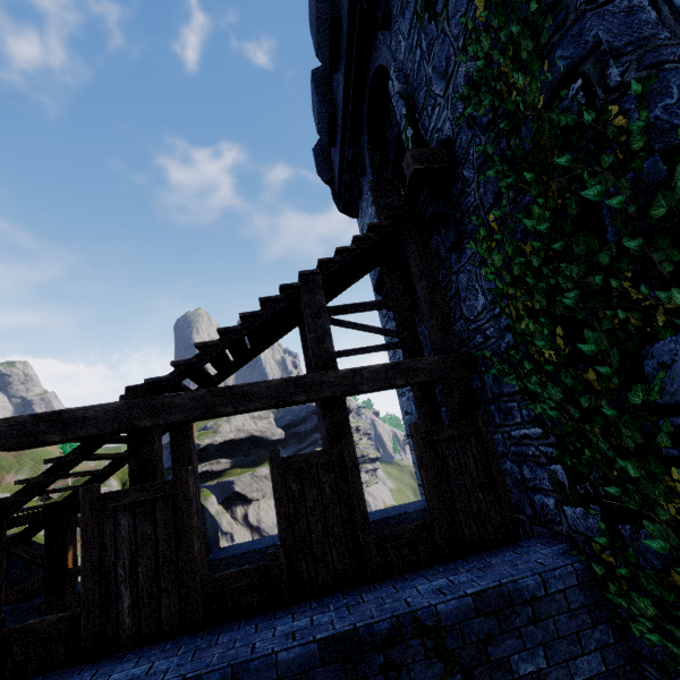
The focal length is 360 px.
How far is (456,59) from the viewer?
4.65m

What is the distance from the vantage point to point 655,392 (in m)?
2.75

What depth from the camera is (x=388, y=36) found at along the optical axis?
287 inches

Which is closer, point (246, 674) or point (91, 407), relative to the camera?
point (246, 674)

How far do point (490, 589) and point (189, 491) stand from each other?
336cm

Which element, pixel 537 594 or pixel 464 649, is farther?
pixel 537 594

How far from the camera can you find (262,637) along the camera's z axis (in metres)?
3.43

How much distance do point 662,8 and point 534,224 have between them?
69.2 inches

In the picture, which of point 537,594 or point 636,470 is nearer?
point 636,470

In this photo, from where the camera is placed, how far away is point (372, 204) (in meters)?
9.94

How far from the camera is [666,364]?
2692 mm

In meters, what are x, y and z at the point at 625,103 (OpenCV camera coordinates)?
(2.20, -1.82, 2.82)

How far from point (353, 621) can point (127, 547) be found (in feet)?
8.45

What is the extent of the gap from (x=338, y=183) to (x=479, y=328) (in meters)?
9.42

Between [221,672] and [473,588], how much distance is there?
2.42 meters

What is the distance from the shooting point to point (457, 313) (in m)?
6.17

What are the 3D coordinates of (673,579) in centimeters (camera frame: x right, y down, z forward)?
(269, 193, 286)

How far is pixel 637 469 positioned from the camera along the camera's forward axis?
293cm

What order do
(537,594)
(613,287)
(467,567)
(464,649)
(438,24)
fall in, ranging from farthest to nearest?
(438,24)
(467,567)
(537,594)
(464,649)
(613,287)

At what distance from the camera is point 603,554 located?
350 cm

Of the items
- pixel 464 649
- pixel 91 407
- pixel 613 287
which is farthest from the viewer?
pixel 91 407

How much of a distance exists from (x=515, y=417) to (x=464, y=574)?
2.07 m

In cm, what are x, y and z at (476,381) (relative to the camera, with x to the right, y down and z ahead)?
(222, 67, 586)
